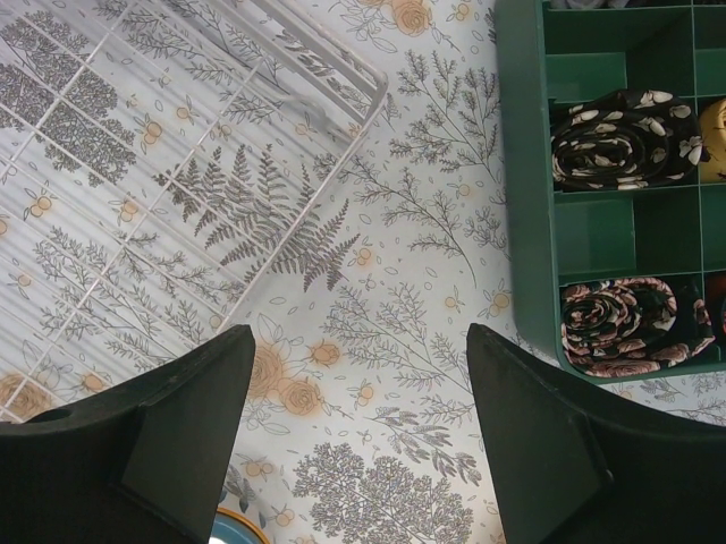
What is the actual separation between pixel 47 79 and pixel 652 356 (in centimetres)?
46.1

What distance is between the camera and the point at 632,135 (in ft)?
1.024

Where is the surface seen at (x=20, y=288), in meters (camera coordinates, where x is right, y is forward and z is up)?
(-0.251, 0.323, -0.008)

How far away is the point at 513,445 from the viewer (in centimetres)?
10.5

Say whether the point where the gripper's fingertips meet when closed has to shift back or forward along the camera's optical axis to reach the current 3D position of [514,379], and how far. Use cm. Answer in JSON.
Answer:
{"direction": "back", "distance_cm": 4.6}

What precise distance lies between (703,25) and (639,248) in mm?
166

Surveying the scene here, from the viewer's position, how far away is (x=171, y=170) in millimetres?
330

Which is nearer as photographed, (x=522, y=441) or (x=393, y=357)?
(x=522, y=441)

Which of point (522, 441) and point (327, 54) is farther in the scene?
point (327, 54)

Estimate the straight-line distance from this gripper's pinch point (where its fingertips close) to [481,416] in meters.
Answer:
0.046

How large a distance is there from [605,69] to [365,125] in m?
0.201

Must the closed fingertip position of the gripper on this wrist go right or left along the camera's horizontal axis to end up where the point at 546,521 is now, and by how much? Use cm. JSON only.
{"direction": "right", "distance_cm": 3.7}

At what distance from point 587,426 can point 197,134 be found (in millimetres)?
332

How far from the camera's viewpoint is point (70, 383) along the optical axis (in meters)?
0.330

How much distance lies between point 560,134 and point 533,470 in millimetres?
267

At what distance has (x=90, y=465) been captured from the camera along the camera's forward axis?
62mm

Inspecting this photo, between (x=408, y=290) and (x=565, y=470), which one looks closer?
(x=565, y=470)

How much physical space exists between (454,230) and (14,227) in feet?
1.076

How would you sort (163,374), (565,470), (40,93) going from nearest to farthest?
(565,470) < (163,374) < (40,93)

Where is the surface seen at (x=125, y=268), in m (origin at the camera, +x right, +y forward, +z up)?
(-0.177, 0.330, 0.007)

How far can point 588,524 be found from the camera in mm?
71

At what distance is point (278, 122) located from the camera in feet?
1.103

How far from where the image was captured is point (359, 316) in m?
0.349

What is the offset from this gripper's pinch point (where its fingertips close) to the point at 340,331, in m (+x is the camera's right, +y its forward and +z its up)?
(-0.016, 0.199, -0.023)

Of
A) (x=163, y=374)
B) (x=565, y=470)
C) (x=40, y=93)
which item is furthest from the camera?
(x=40, y=93)

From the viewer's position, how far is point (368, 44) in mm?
340

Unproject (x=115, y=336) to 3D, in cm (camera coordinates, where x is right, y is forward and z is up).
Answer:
(-18.6, 33.1, -4.4)
